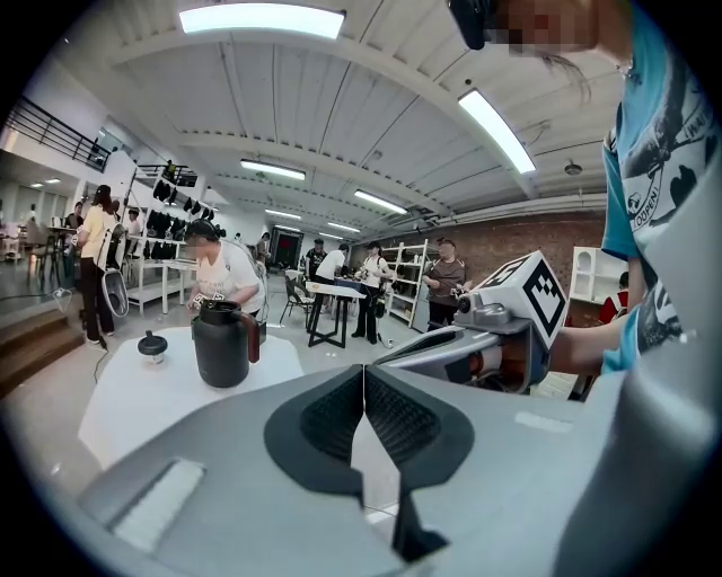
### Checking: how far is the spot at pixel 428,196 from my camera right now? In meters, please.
About 3.260 m from the camera.

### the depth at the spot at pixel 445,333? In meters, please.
Its depth is about 0.162 m.

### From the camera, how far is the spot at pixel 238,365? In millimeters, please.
326 mm, roughly.

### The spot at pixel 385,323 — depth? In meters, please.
Around 3.576 m.

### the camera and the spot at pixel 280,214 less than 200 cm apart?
No.

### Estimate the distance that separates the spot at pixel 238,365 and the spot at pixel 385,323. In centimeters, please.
Approximately 340.6 cm.

